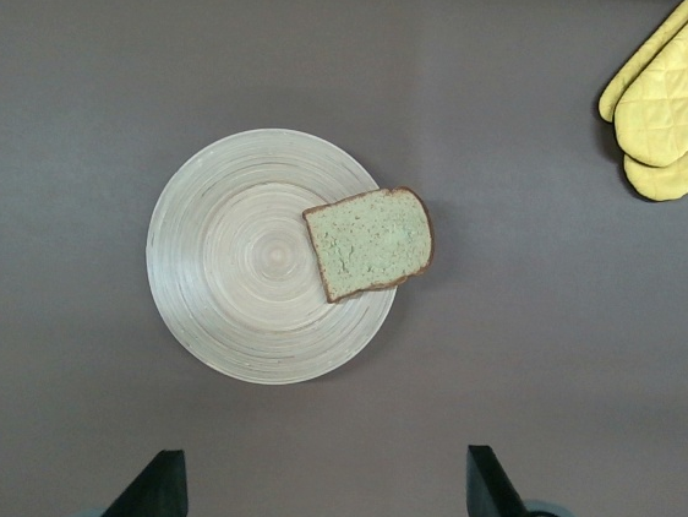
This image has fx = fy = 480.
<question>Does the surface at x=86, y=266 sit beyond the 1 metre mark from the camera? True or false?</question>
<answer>false</answer>
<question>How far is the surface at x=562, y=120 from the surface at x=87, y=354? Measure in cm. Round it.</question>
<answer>About 66 centimetres.</answer>
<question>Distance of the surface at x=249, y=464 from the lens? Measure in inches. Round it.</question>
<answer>That's 24 inches.</answer>
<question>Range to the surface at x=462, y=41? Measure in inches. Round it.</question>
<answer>Estimated at 23 inches.</answer>
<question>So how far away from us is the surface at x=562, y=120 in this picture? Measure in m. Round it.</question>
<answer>Its depth is about 0.58 metres.</answer>
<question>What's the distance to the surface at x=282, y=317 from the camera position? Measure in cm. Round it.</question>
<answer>59 centimetres.</answer>
